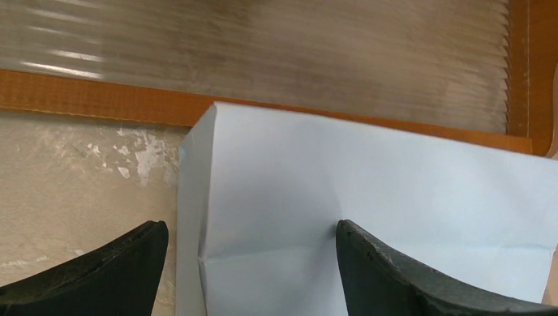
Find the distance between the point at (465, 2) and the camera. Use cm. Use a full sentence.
The depth of the point at (465, 2) is 32.9 cm.
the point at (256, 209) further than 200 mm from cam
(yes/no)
no
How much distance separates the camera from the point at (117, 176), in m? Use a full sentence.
The estimated depth of the point at (117, 176) from the camera is 0.206 m.
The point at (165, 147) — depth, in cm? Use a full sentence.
The point at (165, 147) has a depth from the camera of 21.8 cm.
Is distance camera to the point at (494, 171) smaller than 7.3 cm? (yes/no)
no
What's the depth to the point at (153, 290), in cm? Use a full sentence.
From where the picture was taken, the point at (153, 290) is about 12.7 cm away.
